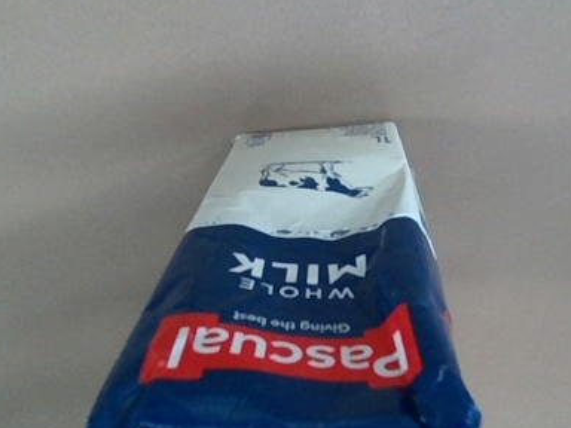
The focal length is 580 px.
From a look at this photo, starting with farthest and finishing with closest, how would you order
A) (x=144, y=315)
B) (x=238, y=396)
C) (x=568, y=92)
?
(x=568, y=92)
(x=144, y=315)
(x=238, y=396)

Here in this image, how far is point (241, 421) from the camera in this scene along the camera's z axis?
0.099 meters

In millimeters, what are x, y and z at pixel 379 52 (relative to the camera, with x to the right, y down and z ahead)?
(42, -72, 257)

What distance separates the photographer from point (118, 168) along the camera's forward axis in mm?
283

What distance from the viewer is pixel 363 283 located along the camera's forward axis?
0.140 metres

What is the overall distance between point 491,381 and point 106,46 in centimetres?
26.1

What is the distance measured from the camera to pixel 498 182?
0.272 meters

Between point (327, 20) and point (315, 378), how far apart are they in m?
0.186

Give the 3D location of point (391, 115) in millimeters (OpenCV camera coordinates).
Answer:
(50, -46, 266)

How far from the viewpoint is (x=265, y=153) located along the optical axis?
0.749ft

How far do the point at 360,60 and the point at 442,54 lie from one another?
0.037 m

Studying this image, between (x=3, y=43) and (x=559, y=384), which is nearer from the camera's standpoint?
(x=3, y=43)

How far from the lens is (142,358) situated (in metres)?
0.115

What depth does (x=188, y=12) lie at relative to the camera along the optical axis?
0.844ft

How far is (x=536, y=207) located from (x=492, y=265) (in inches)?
1.45

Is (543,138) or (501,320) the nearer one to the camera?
(543,138)

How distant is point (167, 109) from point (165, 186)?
37mm

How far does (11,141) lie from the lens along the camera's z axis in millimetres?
282

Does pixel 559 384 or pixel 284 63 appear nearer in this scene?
pixel 284 63

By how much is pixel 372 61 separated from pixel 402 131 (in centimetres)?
3.5

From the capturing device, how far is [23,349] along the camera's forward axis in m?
0.321

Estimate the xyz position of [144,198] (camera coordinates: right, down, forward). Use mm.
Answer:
(-67, -7, 288)

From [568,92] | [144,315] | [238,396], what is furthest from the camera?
[568,92]
